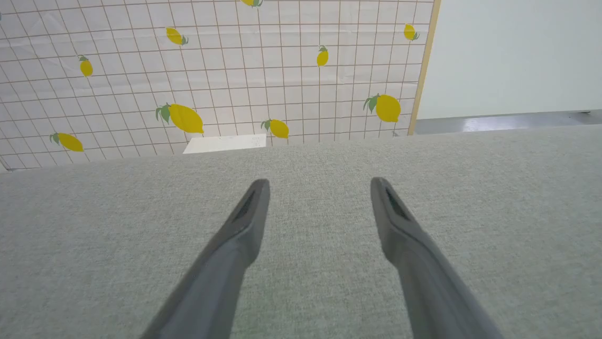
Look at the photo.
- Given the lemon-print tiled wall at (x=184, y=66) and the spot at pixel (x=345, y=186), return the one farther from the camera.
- Of the two, the lemon-print tiled wall at (x=184, y=66) and the spot at pixel (x=345, y=186), the farther is the lemon-print tiled wall at (x=184, y=66).
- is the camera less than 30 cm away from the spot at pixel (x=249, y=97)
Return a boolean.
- false
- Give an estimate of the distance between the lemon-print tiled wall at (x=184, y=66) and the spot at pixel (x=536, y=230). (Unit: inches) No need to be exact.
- The direct distance between the lemon-print tiled wall at (x=184, y=66) and the spot at pixel (x=536, y=230) works out to 30 in.
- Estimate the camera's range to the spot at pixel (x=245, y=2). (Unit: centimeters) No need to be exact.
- From where the picture was taken, the spot at pixel (x=245, y=2) is about 61 cm away.
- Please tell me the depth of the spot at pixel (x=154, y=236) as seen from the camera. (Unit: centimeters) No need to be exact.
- The estimated depth of the spot at pixel (x=154, y=236) from the camera is 18 cm.
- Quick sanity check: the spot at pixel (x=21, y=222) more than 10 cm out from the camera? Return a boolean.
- true
